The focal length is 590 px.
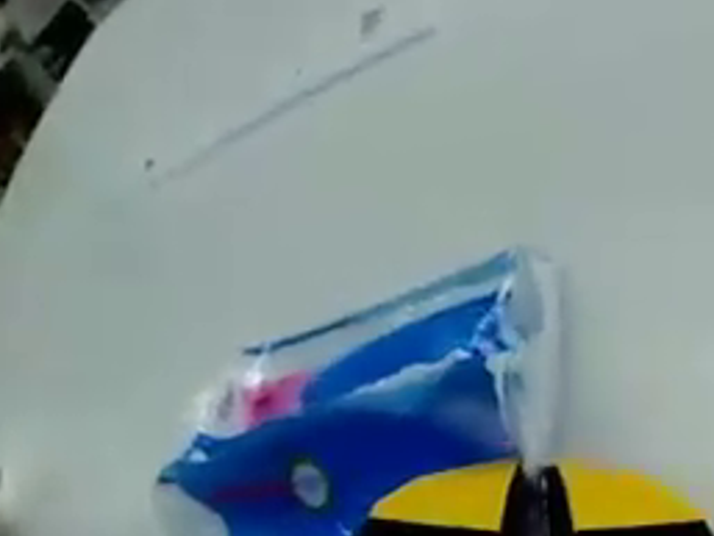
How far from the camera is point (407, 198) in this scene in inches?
8.98

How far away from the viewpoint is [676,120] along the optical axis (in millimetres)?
165

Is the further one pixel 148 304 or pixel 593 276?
pixel 148 304

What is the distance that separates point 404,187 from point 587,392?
11.6 centimetres

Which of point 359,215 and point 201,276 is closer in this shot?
point 359,215

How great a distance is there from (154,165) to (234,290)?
190 mm

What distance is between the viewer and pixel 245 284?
27.0cm

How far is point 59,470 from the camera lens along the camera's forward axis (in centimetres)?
31.7

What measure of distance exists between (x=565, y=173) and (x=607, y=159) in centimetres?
1.5

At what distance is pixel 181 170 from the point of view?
0.38 m

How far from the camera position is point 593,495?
0.293ft

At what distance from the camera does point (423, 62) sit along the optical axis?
0.27 m

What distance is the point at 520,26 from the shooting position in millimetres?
235

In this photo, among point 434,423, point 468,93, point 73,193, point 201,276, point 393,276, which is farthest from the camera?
point 73,193

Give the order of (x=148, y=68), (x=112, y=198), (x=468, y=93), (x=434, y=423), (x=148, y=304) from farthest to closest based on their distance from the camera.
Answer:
1. (x=148, y=68)
2. (x=112, y=198)
3. (x=148, y=304)
4. (x=468, y=93)
5. (x=434, y=423)

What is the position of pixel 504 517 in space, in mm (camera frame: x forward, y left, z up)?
(88, -21, -41)

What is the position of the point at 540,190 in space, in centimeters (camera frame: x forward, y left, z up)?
(18.9, -6.1, 2.6)

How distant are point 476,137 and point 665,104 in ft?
0.24

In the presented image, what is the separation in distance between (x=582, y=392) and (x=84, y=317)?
1.105 feet

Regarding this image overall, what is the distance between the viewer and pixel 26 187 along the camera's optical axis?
0.70 m

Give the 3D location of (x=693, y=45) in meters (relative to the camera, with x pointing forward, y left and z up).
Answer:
(0.173, -0.117, 0.078)

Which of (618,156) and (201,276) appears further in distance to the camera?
(201,276)

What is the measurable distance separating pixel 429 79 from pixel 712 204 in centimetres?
14.8
